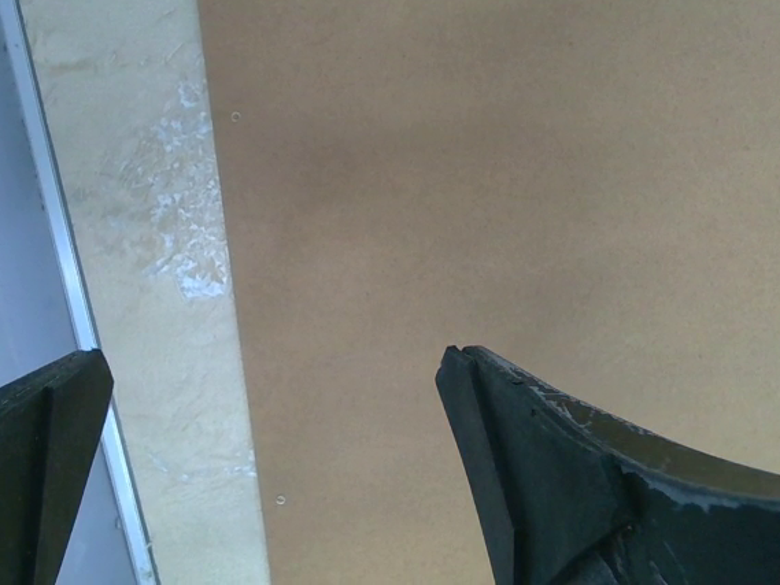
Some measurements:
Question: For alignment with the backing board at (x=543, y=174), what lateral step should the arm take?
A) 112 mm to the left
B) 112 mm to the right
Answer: B

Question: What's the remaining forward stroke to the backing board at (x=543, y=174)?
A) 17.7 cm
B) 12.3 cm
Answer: B

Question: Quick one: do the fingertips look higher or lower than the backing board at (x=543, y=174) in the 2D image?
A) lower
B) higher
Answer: A

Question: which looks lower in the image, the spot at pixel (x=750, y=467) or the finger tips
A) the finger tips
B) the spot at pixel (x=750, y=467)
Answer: B

